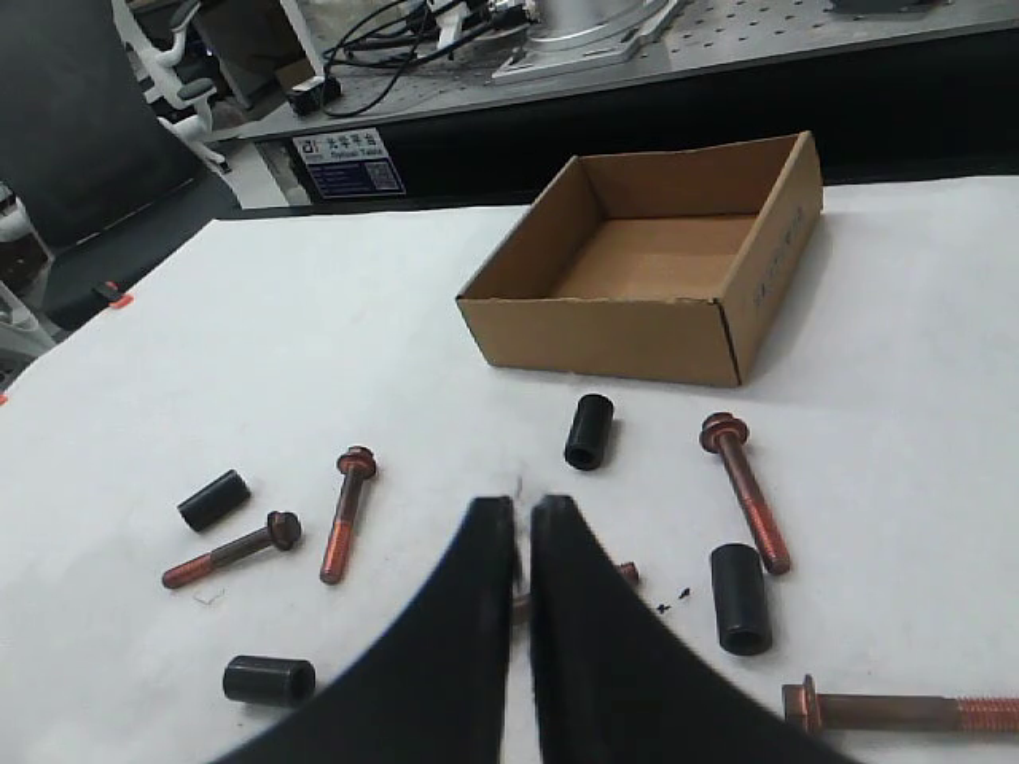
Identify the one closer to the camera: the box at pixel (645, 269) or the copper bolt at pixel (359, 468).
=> the copper bolt
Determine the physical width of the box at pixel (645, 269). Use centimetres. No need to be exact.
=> 18 cm
